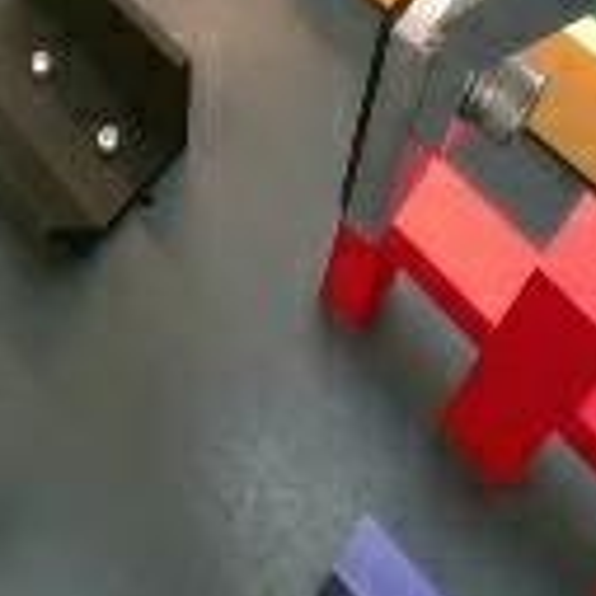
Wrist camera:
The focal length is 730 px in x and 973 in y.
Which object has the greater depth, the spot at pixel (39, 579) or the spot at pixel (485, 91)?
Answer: spot at pixel (39, 579)
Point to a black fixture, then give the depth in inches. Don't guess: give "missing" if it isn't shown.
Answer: (53, 100), 13.4 in
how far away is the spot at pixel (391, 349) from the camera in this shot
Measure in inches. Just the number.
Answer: 13.0
